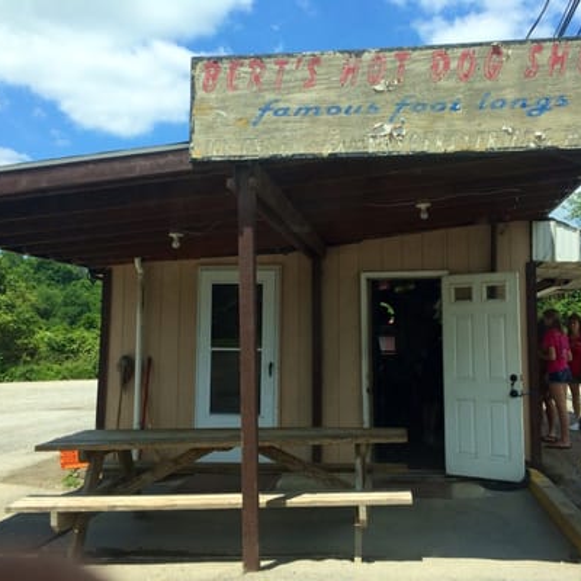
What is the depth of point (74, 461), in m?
7.205
